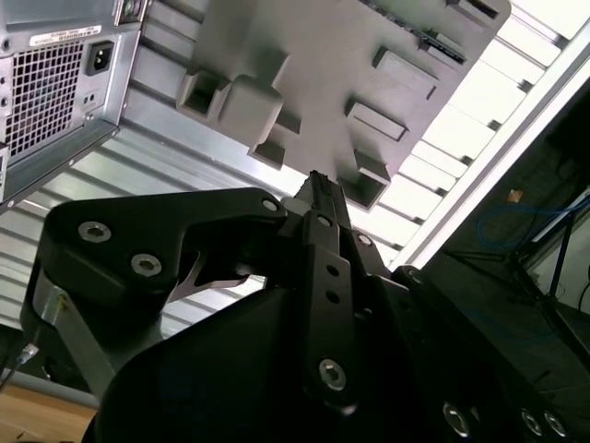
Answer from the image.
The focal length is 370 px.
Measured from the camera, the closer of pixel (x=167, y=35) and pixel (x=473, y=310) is pixel (x=167, y=35).
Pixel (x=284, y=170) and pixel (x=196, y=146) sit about 9.0 cm from each other.
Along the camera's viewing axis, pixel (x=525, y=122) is 33.5 cm out.
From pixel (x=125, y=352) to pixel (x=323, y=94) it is 29.4 cm.
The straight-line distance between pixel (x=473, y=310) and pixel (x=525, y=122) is 140.9 cm.
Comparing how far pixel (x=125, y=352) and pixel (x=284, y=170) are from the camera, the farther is pixel (x=284, y=170).
